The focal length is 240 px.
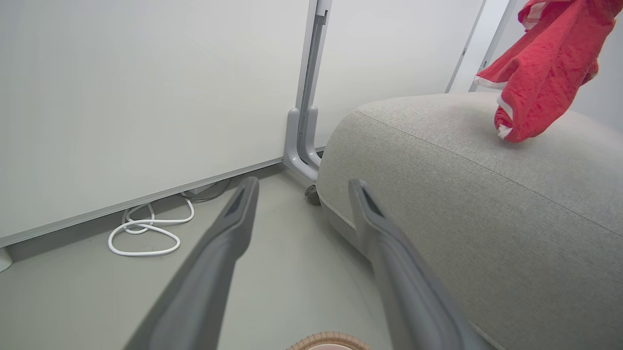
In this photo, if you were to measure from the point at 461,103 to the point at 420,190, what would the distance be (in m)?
0.266

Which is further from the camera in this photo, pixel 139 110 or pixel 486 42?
pixel 486 42

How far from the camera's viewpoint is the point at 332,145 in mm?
509

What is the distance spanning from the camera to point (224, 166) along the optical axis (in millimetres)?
642

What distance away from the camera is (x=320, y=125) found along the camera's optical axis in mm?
828

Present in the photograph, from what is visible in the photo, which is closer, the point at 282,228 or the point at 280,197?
the point at 282,228

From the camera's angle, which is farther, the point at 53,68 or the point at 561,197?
the point at 53,68

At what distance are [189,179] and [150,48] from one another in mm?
301

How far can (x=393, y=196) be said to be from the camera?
40.1 cm

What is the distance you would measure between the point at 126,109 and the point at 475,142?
1.960 feet

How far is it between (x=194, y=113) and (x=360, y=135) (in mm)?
362

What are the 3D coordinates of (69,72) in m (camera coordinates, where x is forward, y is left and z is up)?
(0.353, 0.380, 0.150)

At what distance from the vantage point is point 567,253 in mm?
250

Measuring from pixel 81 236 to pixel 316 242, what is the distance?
1.739 feet

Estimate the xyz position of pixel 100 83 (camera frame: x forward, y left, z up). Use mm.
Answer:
(386, 356, 143)

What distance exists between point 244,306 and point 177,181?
0.327 m

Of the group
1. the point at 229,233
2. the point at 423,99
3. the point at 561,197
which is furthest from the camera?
the point at 423,99

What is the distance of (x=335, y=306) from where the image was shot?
1.525ft

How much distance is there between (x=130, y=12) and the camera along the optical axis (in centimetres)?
36.8

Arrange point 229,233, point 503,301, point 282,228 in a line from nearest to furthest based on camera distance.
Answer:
point 229,233 < point 503,301 < point 282,228

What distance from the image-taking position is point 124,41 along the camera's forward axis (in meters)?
0.382

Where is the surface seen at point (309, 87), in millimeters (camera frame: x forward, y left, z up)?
(710, 3, 240)

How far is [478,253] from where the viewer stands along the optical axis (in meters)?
0.316
